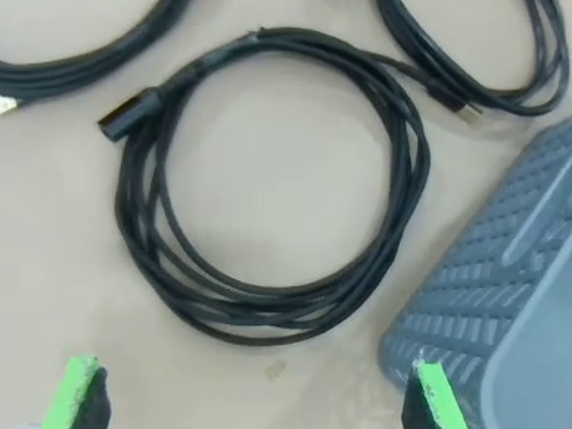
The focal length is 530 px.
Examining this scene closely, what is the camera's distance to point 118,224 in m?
0.258

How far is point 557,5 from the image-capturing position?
1.073ft

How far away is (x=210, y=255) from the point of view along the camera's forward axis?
0.274 meters

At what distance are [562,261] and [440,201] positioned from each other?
137 millimetres

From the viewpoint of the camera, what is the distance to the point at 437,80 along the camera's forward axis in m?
0.306

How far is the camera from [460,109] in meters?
0.313

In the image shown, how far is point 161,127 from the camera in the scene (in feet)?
0.878

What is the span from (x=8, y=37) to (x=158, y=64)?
3.61 inches

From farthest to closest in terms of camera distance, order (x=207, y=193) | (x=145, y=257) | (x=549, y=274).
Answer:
(x=207, y=193) > (x=145, y=257) > (x=549, y=274)

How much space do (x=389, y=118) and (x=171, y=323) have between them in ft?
0.539

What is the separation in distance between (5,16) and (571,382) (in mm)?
414

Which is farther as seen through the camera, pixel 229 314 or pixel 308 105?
pixel 308 105

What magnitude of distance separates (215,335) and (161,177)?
0.273 ft

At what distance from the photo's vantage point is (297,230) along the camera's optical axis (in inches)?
11.23

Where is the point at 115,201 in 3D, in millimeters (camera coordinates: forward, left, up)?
(260, 85, 7)

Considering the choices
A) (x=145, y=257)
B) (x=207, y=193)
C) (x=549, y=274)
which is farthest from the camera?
(x=207, y=193)

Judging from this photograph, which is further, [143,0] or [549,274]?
[143,0]

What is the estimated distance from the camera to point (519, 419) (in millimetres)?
291

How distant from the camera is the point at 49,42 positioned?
0.889 ft

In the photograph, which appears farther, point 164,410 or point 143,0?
point 143,0

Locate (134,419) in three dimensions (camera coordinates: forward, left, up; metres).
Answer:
(0.254, 0.079, -0.103)

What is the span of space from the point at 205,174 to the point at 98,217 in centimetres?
6.0

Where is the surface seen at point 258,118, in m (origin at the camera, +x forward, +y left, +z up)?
(0.289, 0.015, 0.052)
